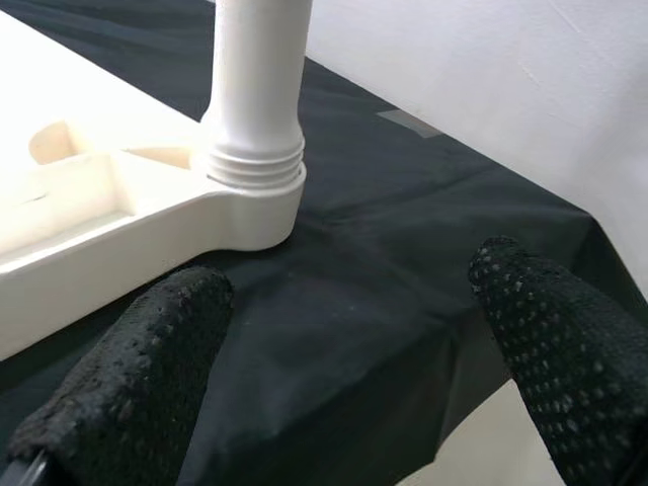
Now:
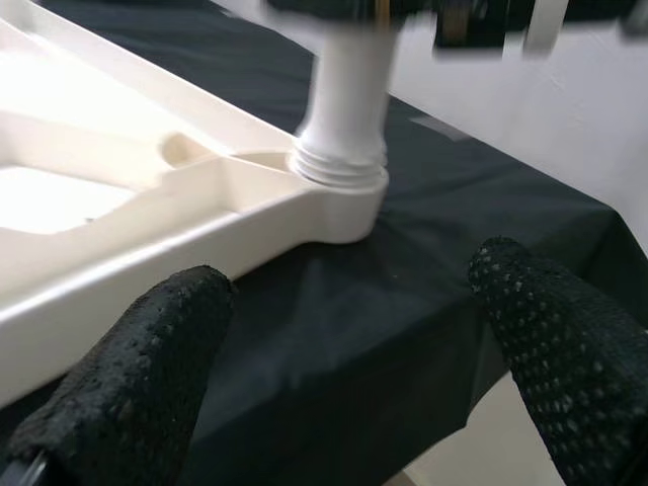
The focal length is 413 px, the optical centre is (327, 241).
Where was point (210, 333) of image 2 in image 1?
on the gripper
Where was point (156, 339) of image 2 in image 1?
on the gripper
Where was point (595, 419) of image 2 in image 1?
on the gripper
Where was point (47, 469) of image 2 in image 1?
on the gripper
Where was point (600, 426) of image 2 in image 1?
on the gripper
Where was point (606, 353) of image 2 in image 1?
on the gripper
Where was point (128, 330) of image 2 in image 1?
on the gripper
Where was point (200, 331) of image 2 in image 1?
on the gripper
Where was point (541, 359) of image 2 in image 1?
on the gripper
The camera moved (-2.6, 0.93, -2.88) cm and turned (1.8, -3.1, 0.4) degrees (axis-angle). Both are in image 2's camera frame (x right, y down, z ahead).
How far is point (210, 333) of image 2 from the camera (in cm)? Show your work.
In image 1: it moves with the camera, so can't triangulate
Estimated depth ≈ 8.3 cm
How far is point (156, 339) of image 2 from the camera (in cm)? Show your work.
In image 1: it moves with the camera, so can't triangulate
Estimated depth ≈ 6.5 cm
